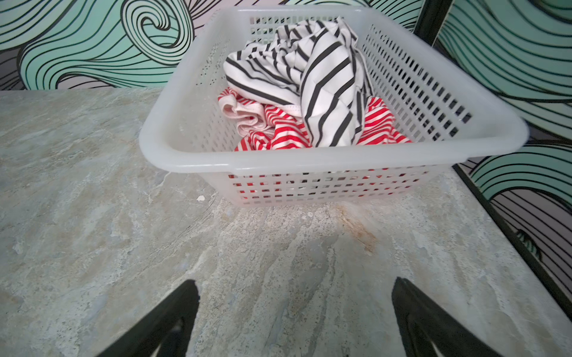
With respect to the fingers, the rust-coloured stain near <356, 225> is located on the right.
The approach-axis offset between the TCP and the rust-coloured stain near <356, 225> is 4.1 in.
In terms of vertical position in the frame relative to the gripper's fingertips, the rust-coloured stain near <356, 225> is further up.
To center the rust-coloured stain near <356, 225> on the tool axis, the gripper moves 2.7 in to the right and 1.9 in down.
